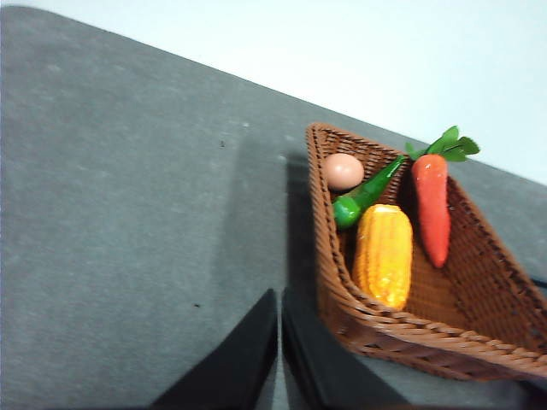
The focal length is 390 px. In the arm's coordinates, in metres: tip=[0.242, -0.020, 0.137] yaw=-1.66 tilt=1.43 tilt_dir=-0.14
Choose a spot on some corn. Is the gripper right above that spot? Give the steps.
Corn: at (384, 254)
Where the gripper would land: below the picture
Error right in the picture ≈ 0.106 m
Error up in the picture ≈ 0.150 m
Picture right, in the arm's axes = (cos(yaw), sin(yaw)) = (cos(-1.66), sin(-1.66)) = (-0.089, -0.996)
Picture up, in the arm's axes = (-sin(yaw), cos(yaw)) = (0.996, -0.089)
Move = error right × picture right + error up × picture up = 0.106 × (-0.089, -0.996) + 0.150 × (0.996, -0.089) = (0.140, -0.119) m
Goal = tip + move = (0.242, -0.020) + (0.140, -0.119) = (0.382, -0.139) m
Distance to move = √(0.140² + (-0.119)²) = 0.184 m
Lined up (within 0.02 m)? 0.184 ≥ 0.02, so no
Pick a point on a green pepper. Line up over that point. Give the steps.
Green pepper: at (363, 196)
Where the gripper would land: below the picture
Error right in the picture ≈ 0.115 m
Error up in the picture ≈ 0.262 m
Picture right, in the arm's axes = (cos(yaw), sin(yaw)) = (cos(-1.66), sin(-1.66)) = (-0.089, -0.996)
Picture up, in the arm's axes = (-sin(yaw), cos(yaw)) = (0.996, -0.089)
Move = error right × picture right + error up × picture up = 0.115 × (-0.089, -0.996) + 0.262 × (0.996, -0.089) = (0.251, -0.138) m
Goal = tip + move = (0.242, -0.020) + (0.251, -0.138) = (0.493, -0.158) m
Distance to move = √(0.251² + (-0.138)²) = 0.286 m
Lined up before moving (within 0.02 m)? 0.286 ≥ 0.02, so no
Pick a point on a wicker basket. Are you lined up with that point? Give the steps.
Wicker basket: at (428, 337)
Where the gripper would land: below the picture
Error right in the picture ≈ 0.111 m
Error up in the picture ≈ 0.068 m
Picture right, in the arm's axes = (cos(yaw), sin(yaw)) = (cos(-1.66), sin(-1.66)) = (-0.089, -0.996)
Picture up, in the arm's axes = (-sin(yaw), cos(yaw)) = (0.996, -0.089)
Move = error right × picture right + error up × picture up = 0.111 × (-0.089, -0.996) + 0.068 × (0.996, -0.089) = (0.058, -0.117) m
Goal = tip + move = (0.242, -0.020) + (0.058, -0.117) = (0.300, -0.137) m
Distance to move = √(0.058² + (-0.117)²) = 0.131 m
Lined up (within 0.02 m)? 0.131 ≥ 0.02, so no
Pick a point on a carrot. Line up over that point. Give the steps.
Carrot: at (432, 208)
Where the gripper would land: below the picture
Error right in the picture ≈ 0.196 m
Error up in the picture ≈ 0.275 m
Picture right, in the arm's axes = (cos(yaw), sin(yaw)) = (cos(-1.66), sin(-1.66)) = (-0.089, -0.996)
Picture up, in the arm's axes = (-sin(yaw), cos(yaw)) = (0.996, -0.089)
Move = error right × picture right + error up × picture up = 0.196 × (-0.089, -0.996) + 0.275 × (0.996, -0.089) = (0.256, -0.220) m
Goal = tip + move = (0.242, -0.020) + (0.256, -0.220) = (0.498, -0.240) m
Distance to move = √(0.256² + (-0.220)²) = 0.338 m
Lined up before moving (within 0.02 m)? 0.338 ≥ 0.02, so no
